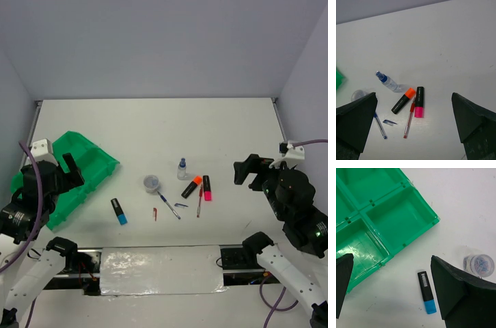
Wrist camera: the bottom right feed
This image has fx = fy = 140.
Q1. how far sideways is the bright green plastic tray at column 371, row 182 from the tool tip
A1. Best guess: 68 millimeters left.

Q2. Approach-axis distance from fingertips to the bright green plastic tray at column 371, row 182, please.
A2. It's 302 millimeters.

